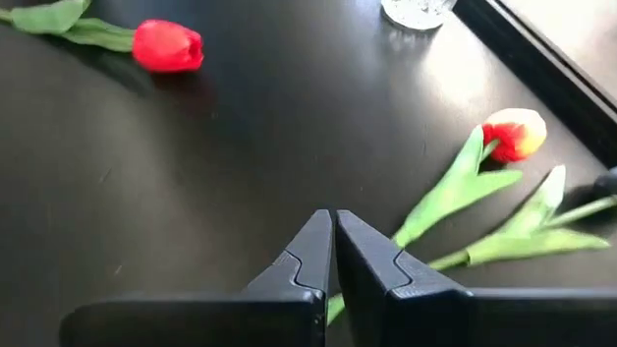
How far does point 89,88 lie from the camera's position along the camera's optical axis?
222 mm

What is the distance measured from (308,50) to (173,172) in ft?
0.47

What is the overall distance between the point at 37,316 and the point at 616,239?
344 mm

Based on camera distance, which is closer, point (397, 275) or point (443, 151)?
point (397, 275)

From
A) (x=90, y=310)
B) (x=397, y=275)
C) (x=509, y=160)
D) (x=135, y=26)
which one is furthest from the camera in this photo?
(x=135, y=26)

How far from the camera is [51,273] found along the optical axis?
0.547ft

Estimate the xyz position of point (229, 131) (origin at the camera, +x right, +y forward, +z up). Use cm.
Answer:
(-5.4, 21.7, 2.9)

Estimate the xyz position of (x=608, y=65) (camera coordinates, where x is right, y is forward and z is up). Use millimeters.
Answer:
(274, 289, 99)

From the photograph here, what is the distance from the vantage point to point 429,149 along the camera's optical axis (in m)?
0.23

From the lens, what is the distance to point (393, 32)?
279 millimetres

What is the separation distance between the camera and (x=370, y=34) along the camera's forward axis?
275mm

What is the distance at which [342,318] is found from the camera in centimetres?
17.1

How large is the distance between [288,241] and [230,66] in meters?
0.14

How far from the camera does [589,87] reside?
251 mm

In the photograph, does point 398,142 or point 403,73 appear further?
point 403,73

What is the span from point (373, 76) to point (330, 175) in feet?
0.32

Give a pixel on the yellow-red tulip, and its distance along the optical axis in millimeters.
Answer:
(515, 135), 206 millimeters

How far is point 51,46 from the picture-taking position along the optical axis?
235 mm
